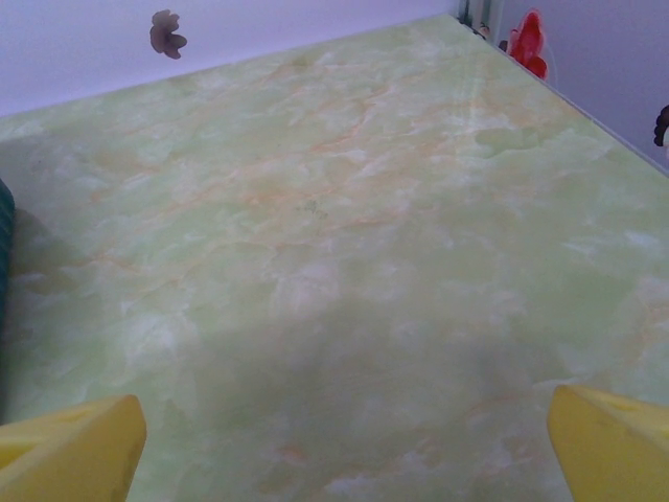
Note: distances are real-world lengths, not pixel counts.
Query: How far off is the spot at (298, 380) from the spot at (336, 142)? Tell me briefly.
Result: approx 16.5 cm
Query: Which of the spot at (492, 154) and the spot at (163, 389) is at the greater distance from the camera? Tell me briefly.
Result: The spot at (492, 154) sits farther back.
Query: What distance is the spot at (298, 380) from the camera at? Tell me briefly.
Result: I'd estimate 16.6 cm.
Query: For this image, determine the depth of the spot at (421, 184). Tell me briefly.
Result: About 23.6 cm from the camera.
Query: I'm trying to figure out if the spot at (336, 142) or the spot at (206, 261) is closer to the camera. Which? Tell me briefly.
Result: The spot at (206, 261) is closest.
